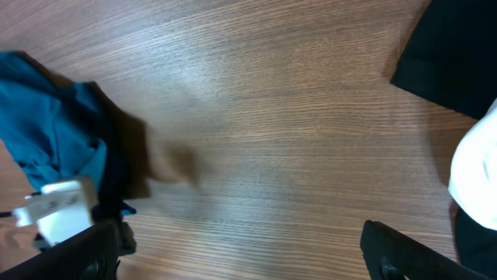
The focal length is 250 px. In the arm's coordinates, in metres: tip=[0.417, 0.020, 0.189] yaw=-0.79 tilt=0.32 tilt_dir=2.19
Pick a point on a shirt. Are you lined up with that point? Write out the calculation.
Shirt: at (39, 117)
Where the gripper would land: (305, 107)
Offset right in the image ≈ -0.363 m
Offset up in the image ≈ -0.035 m
Image right, in the arm's axes = (cos(yaw), sin(yaw)) = (cos(-0.79), sin(-0.79)) = (0.704, -0.710)
Image up, in the arm's axes = (-sin(yaw), cos(yaw)) = (0.710, 0.704)
Move = offset right · image right + offset up · image up = -0.363 · (0.704, -0.710) + (-0.035) · (0.710, 0.704) = (-0.280, 0.233) m
New position = tip + move = (0.417, 0.020) + (-0.280, 0.233) = (0.137, 0.253) m
Distance to move = √((-0.280)² + 0.233²) = 0.364 m
Lined up (within 0.02 m)? 0.364 ≥ 0.02, so no
